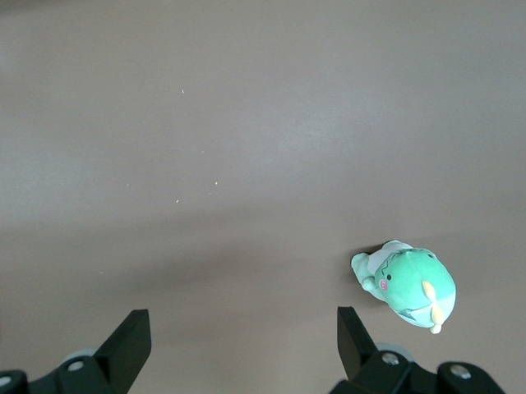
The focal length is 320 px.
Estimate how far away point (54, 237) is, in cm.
60.4
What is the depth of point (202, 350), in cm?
62.8
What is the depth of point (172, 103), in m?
0.58
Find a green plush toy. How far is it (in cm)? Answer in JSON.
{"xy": [404, 275], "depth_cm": 43.9}
